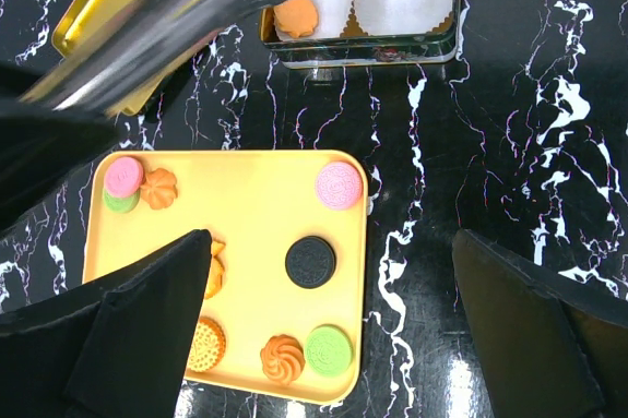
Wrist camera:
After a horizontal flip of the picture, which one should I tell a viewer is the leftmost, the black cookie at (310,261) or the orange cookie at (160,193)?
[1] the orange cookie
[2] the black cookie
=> [2]
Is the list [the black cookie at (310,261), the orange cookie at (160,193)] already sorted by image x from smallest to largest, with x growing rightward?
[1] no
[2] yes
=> [1]
